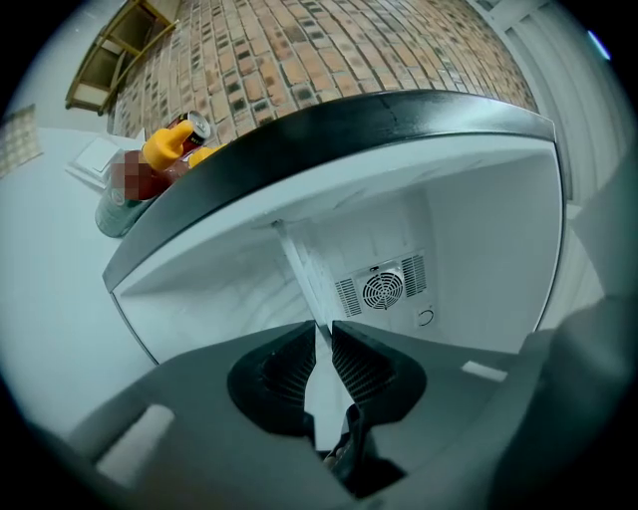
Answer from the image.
Is the camera more than 200 millimetres away from pixel column 368, row 279?
yep

Find the distance between pixel column 453, row 299 and the camera. [mm]
Measured from the camera, pixel column 453, row 299 is 239 millimetres away.

Which is more close to camera, pixel column 396, row 235 or pixel column 334, row 168?
Of pixel column 396, row 235 and pixel column 334, row 168, the shallower in depth is pixel column 334, row 168.

What's the as-the-crow-flies distance from pixel column 430, row 301 to pixel column 396, row 235 (mm)?
Taking depth into account, pixel column 430, row 301 and pixel column 396, row 235 are 182 millimetres apart.

Estimate how far from the lens pixel column 273, row 118 is. [mm]
The estimated depth of pixel column 273, row 118 from the camera is 307 millimetres.

